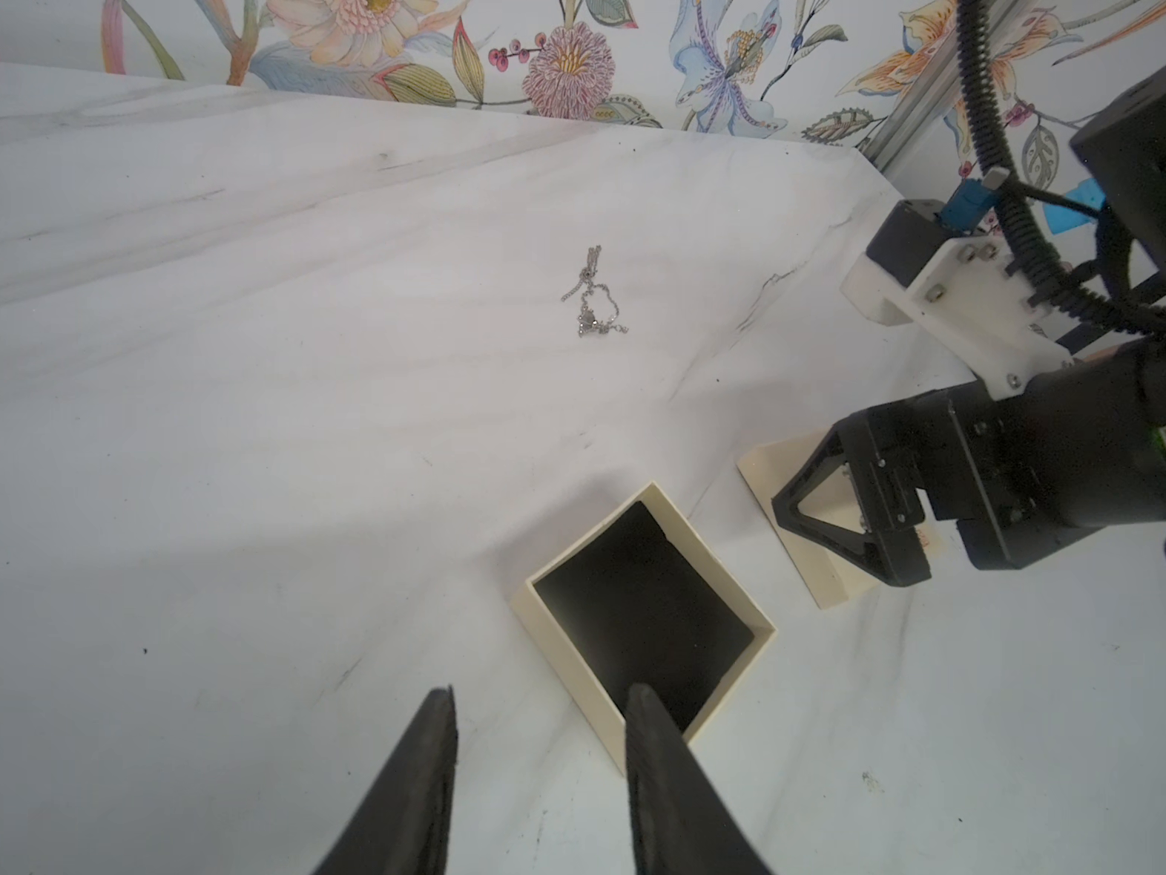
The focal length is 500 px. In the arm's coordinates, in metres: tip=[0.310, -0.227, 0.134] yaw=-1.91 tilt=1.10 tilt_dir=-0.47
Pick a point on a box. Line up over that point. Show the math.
Box: at (636, 607)
Where the gripper would land: (462, 767)
Offset right in the picture ≈ 0.066 m
Offset up in the picture ≈ 0.054 m
Picture right, in the arm's axes = (cos(yaw), sin(yaw)) = (cos(-1.91), sin(-1.91)) = (-0.333, -0.943)
Picture up, in the arm's axes = (-sin(yaw), cos(yaw)) = (0.943, -0.333)
Move = offset right · picture right + offset up · picture up = 0.066 · (-0.333, -0.943) + 0.054 · (0.943, -0.333) = (0.029, -0.080) m
New position = tip + move = (0.310, -0.227) + (0.029, -0.080) = (0.339, -0.307) m
Distance to move = √(0.029² + (-0.080)²) = 0.085 m
Already lined up (within 0.02 m)? 0.085 ≥ 0.02, so no
